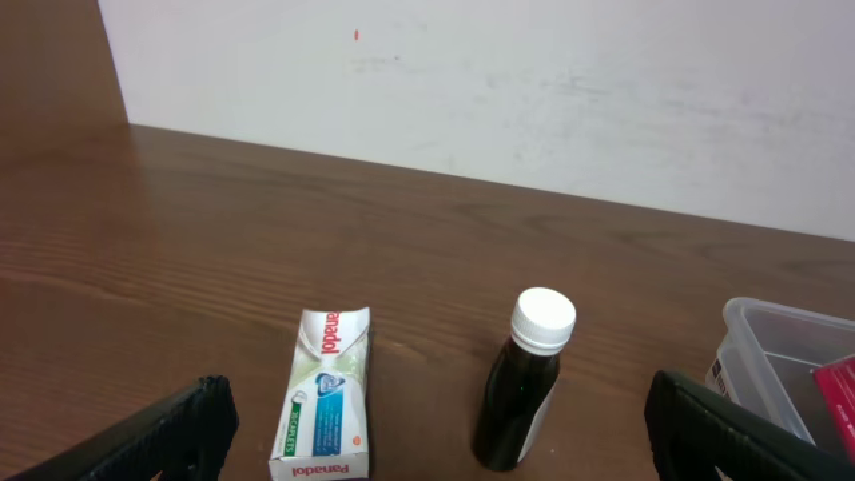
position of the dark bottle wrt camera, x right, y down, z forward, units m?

[0.047, 0.068, 0.220]

